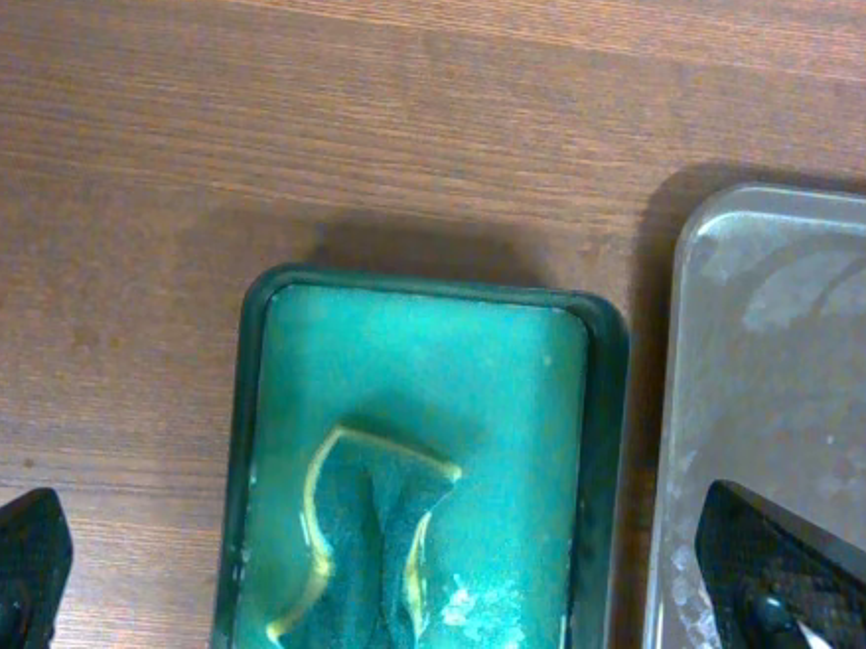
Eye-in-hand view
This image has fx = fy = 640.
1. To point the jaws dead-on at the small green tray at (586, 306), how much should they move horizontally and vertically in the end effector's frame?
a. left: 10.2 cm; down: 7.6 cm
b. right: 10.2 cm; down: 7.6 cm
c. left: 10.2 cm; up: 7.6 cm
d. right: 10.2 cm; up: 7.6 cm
b.
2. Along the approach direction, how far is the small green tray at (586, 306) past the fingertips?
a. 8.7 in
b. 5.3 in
a.
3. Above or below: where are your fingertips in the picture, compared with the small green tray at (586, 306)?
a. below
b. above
a.
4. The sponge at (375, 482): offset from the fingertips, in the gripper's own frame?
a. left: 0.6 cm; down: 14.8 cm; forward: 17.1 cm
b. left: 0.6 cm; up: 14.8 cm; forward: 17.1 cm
a.
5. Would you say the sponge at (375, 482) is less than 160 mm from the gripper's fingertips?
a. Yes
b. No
b.
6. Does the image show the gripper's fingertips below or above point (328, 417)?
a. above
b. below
b.
